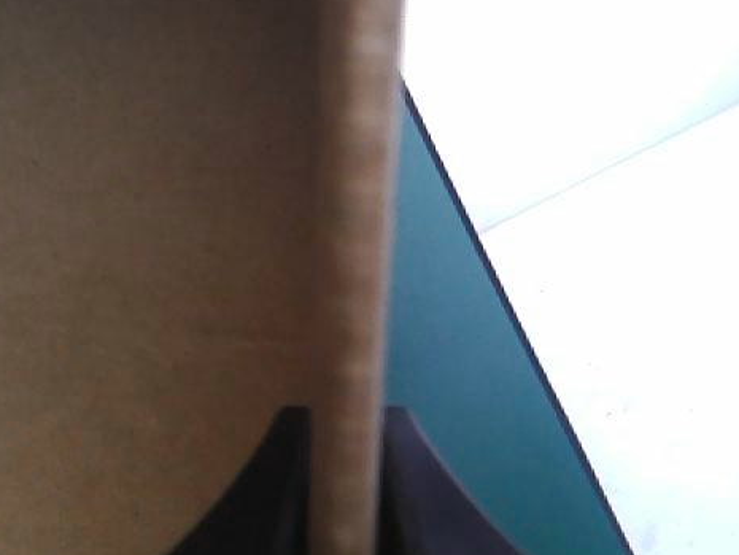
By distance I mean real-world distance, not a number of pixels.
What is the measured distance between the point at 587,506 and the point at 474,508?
18.5cm

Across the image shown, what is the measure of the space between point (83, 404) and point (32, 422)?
0.01 metres

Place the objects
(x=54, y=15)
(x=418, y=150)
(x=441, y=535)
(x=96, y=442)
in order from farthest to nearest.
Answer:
(x=418, y=150) > (x=96, y=442) > (x=54, y=15) > (x=441, y=535)

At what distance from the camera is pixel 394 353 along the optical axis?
247mm

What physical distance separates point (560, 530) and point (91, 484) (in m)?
0.15

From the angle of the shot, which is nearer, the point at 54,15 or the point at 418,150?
the point at 54,15

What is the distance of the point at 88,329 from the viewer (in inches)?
6.34

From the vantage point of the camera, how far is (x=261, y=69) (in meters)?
0.15

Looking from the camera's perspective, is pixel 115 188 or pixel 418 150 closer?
pixel 115 188

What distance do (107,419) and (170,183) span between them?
2.11 inches

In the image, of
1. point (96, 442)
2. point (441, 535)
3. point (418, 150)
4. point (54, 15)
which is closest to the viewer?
point (441, 535)

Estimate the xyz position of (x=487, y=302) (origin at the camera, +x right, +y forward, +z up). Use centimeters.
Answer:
(3.8, 25.3, -0.8)

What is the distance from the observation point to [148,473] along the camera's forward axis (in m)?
0.17

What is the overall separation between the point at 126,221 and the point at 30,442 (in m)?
0.06

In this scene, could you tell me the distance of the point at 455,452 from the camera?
0.25 meters

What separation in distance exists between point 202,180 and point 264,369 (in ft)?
0.13

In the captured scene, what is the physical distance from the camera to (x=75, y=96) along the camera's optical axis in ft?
0.48

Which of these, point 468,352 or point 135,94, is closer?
point 135,94

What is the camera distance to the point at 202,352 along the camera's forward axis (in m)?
0.16

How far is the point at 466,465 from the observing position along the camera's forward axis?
0.25 m

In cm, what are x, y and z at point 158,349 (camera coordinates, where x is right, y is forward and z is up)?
(-4.4, 16.1, -1.5)

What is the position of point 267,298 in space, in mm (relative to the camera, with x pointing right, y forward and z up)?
(-21, 157, -4)

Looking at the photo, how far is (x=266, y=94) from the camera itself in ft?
0.48
